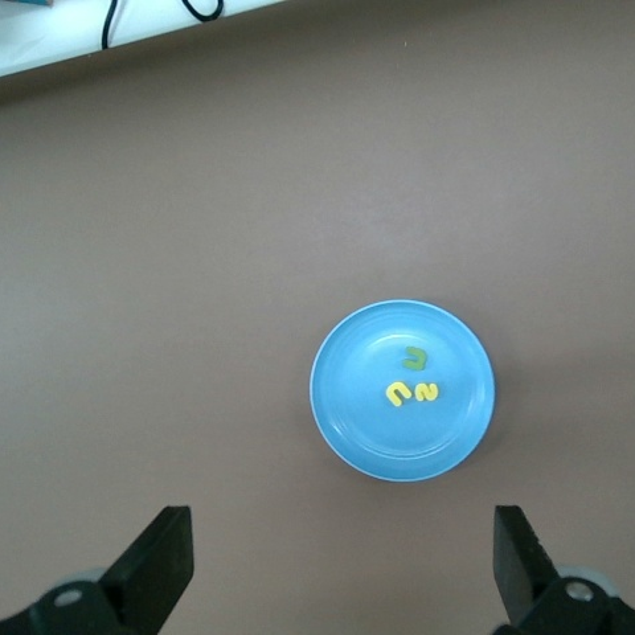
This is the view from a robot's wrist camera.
- how far away is the blue plate at pixel (401, 373) from the camera in this shot
Answer in centimetres. No need to be exact. Reply in plain English.
- From where the picture was taken, the blue plate at pixel (401, 373) is about 57 cm away.
- am I lined up on the blue plate at pixel (401, 373) to within 3.3 cm
(yes/no)
- No
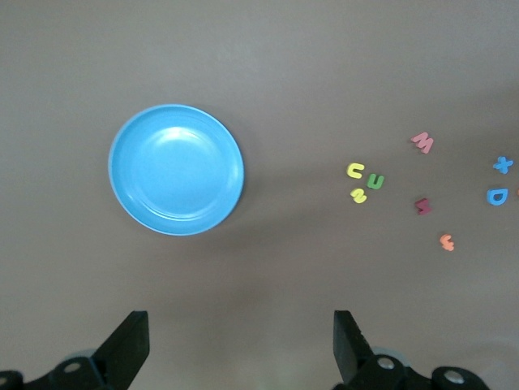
- how far away is the blue plate at pixel (175, 162) from the camera in this shot
Answer in centimetres. No need to be exact. Reply in plain English.
- From where the picture was taken, the blue plate at pixel (175, 162) is about 49 cm away.
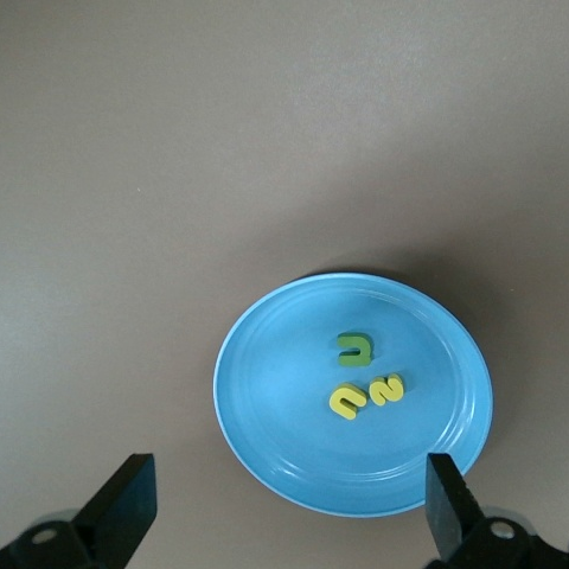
- how far away is the blue plate at pixel (358, 467) from the camera in this shot
Answer in centimetres. No need to be exact. Reply in plain English.
- From where the picture was taken, the blue plate at pixel (358, 467) is about 36 cm away.
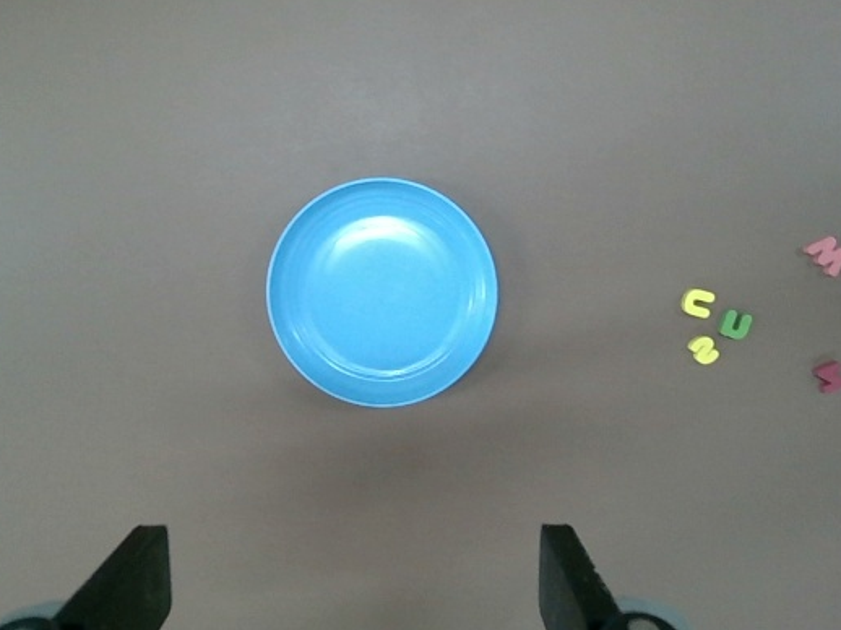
- how far away is the blue plate at pixel (382, 270) from the camera in this shot
Answer in centimetres. No need to be exact. Reply in plain English.
- From where the picture was taken, the blue plate at pixel (382, 270) is about 56 cm away.
